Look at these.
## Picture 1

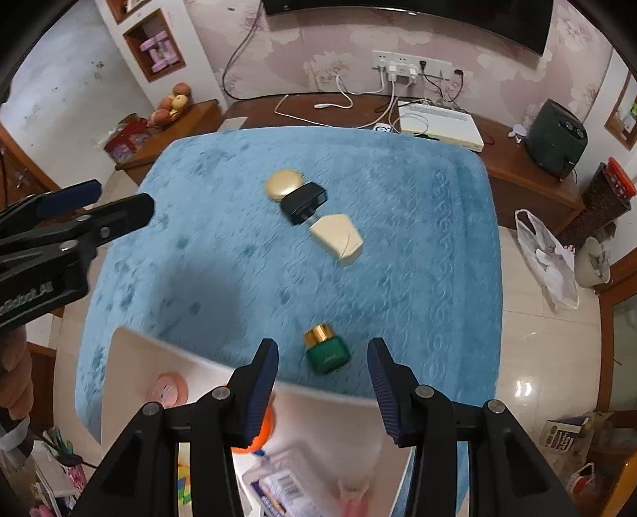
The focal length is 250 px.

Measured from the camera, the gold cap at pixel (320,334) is 0.23 m away.
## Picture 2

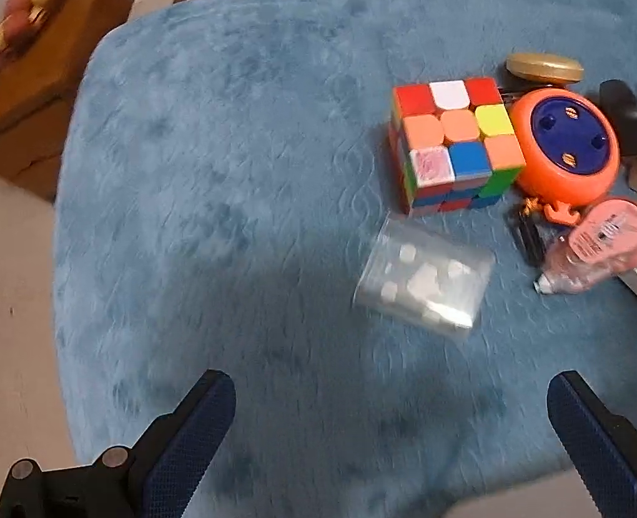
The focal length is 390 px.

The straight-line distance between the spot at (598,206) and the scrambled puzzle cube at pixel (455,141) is 0.10 m.
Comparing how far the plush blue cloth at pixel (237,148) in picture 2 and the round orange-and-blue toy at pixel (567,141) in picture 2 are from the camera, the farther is the plush blue cloth.
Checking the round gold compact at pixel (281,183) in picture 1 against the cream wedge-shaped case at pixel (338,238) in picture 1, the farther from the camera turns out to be the round gold compact.
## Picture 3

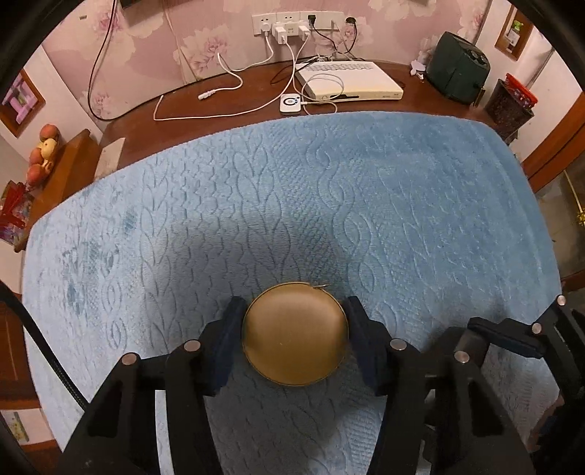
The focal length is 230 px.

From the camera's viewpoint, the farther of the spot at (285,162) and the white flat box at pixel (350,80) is the white flat box at pixel (350,80).
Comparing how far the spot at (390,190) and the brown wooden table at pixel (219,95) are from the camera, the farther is the brown wooden table at pixel (219,95).
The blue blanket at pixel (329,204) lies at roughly 0.14 m from the camera.
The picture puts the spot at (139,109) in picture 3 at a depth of 0.63 m.
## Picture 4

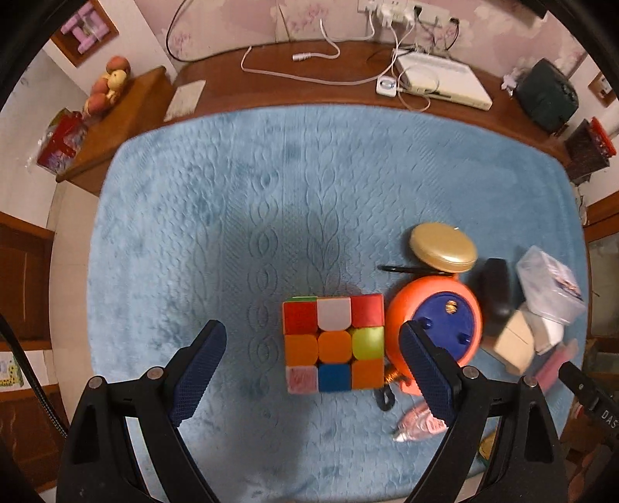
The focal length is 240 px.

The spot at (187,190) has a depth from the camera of 0.20 m.
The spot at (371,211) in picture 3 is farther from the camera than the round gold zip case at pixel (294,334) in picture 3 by 0.04 m.
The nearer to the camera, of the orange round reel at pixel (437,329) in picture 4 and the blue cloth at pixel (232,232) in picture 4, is the orange round reel.
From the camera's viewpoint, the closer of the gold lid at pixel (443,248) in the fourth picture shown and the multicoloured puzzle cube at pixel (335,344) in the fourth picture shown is the multicoloured puzzle cube.
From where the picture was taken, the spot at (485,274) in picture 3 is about 0.12 m away.
